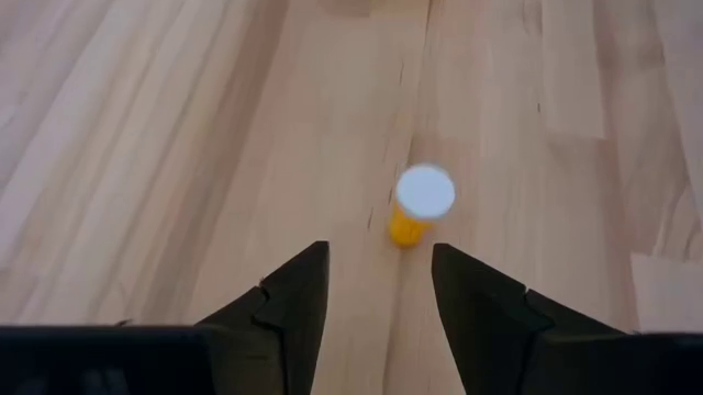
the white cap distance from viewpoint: 16.1 cm
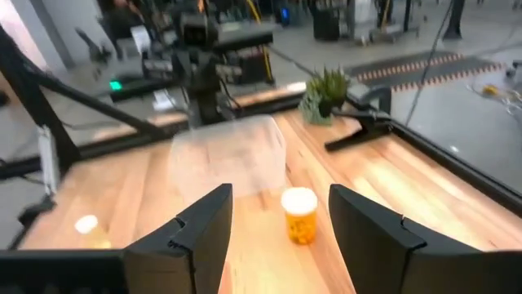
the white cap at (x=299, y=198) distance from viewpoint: 34.7 cm
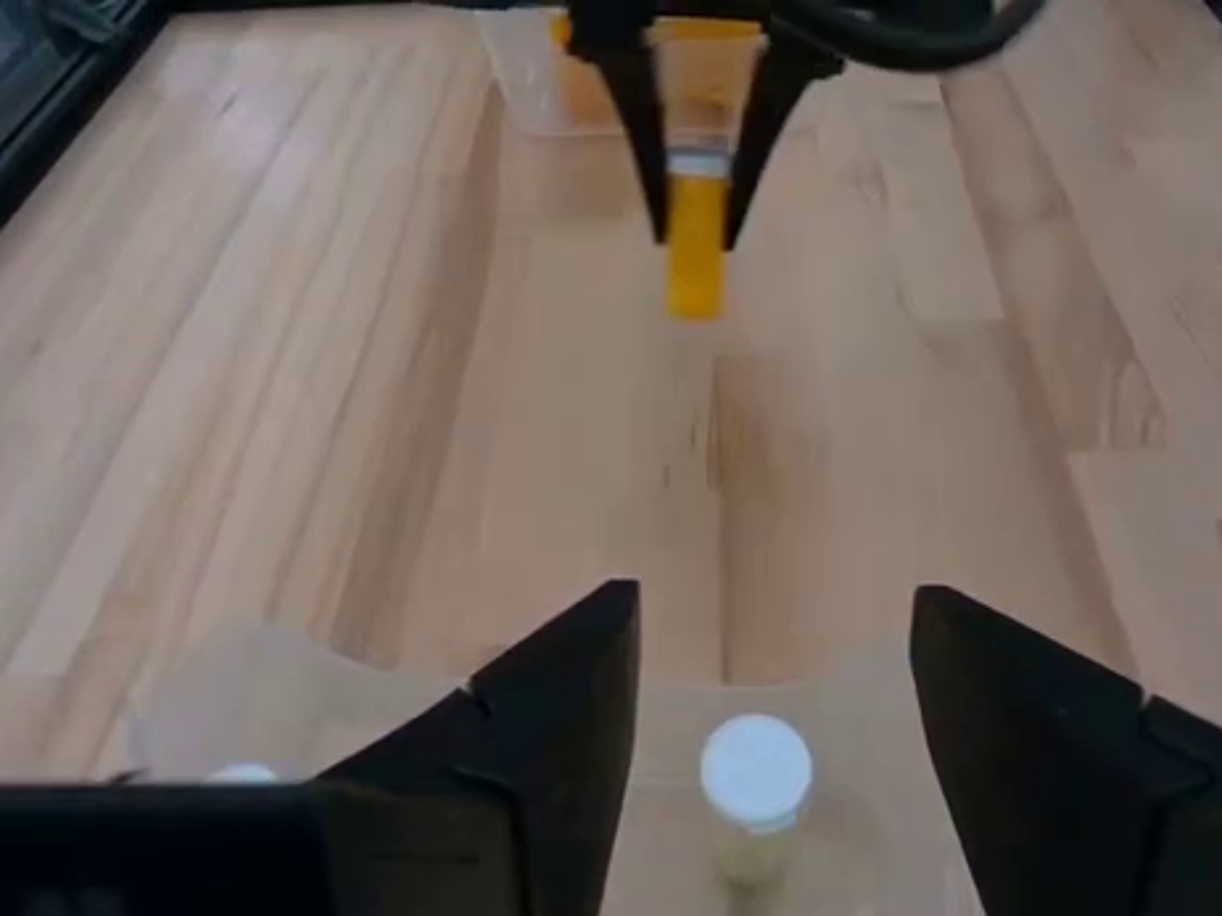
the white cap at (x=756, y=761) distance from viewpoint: 19.7 cm
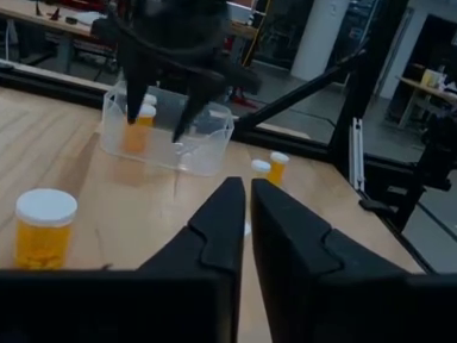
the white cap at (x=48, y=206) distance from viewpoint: 29.4 cm
